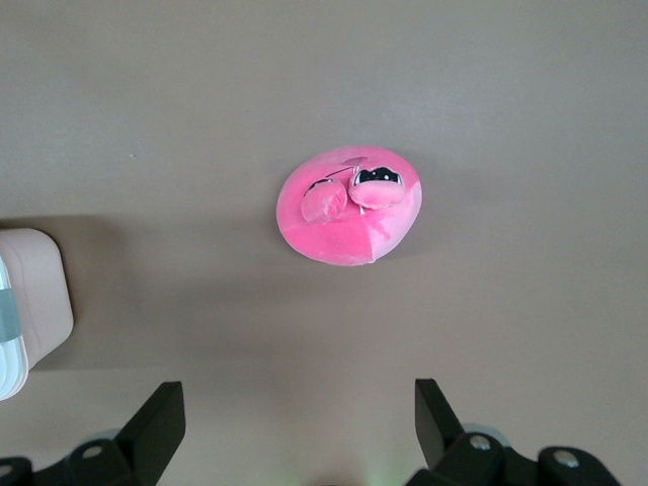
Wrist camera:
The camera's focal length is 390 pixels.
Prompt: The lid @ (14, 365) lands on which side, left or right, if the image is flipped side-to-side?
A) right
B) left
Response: A) right

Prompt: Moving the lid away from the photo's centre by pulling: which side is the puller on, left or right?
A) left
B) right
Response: A) left

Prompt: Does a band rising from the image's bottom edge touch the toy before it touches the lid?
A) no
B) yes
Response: A) no

